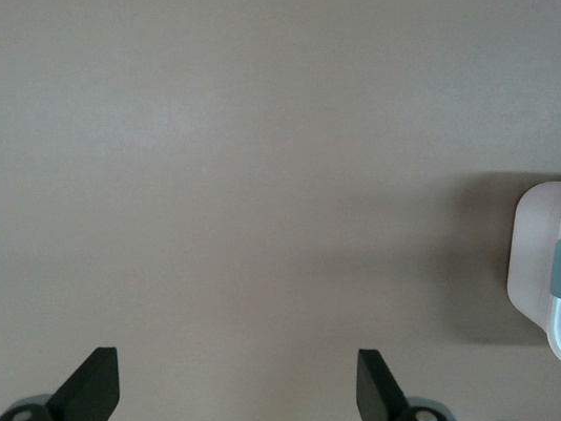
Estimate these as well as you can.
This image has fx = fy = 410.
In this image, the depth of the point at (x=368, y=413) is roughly 14 cm.
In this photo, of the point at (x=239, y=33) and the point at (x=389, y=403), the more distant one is the point at (x=239, y=33).
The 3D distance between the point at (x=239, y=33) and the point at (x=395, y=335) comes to 49 cm.
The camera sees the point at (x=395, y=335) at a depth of 62 cm.
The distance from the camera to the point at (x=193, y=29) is 55 cm.
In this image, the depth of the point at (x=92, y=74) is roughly 56 cm.
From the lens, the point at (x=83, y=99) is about 56 cm away.
